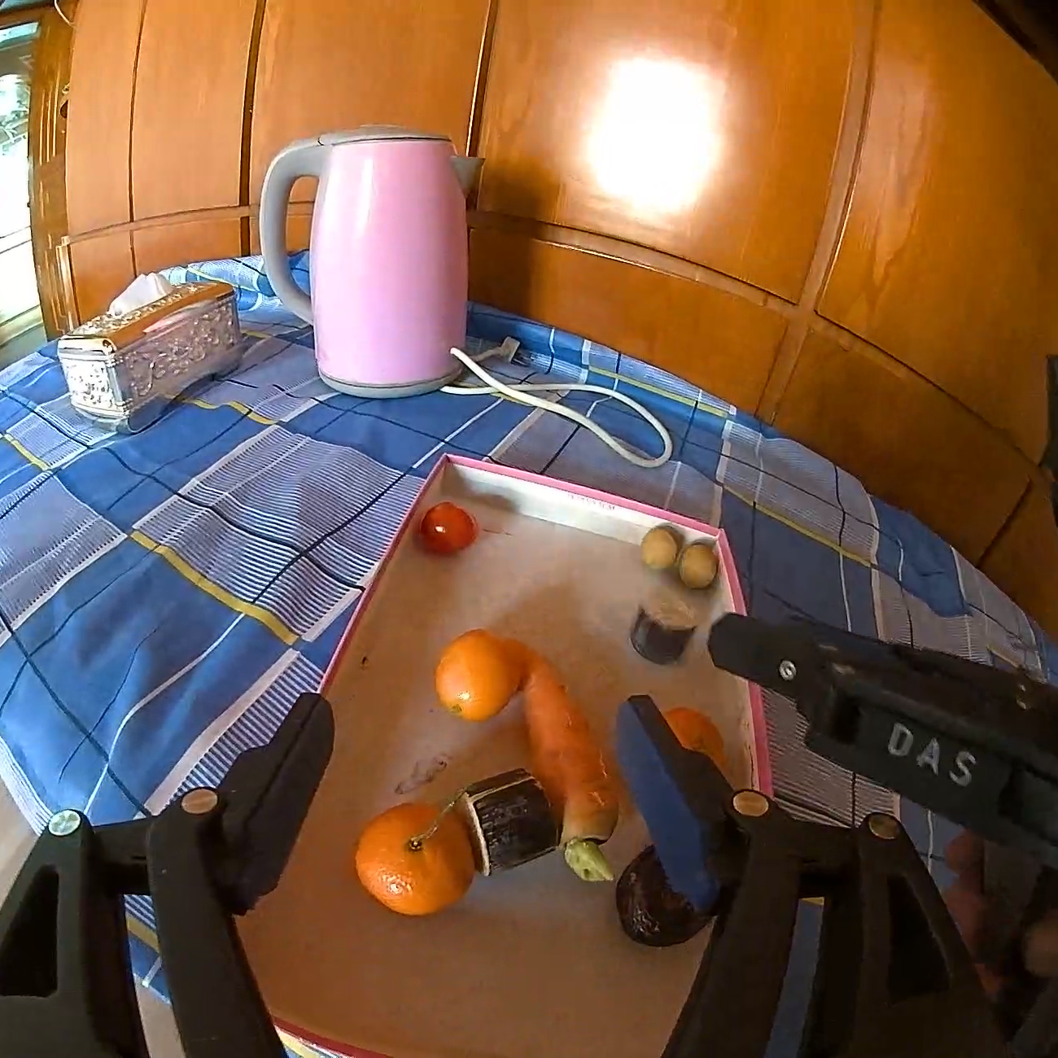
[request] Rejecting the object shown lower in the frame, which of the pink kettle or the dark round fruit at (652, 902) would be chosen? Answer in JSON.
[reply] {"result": "the pink kettle"}
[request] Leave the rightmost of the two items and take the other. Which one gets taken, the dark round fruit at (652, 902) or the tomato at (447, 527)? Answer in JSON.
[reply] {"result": "the tomato"}
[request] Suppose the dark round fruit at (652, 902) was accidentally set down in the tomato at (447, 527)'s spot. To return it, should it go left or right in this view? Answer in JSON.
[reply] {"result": "right"}
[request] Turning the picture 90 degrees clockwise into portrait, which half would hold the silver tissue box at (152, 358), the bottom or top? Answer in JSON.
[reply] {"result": "top"}
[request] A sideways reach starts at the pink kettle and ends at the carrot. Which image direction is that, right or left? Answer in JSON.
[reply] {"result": "right"}
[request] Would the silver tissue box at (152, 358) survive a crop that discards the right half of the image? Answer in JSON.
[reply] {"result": "yes"}
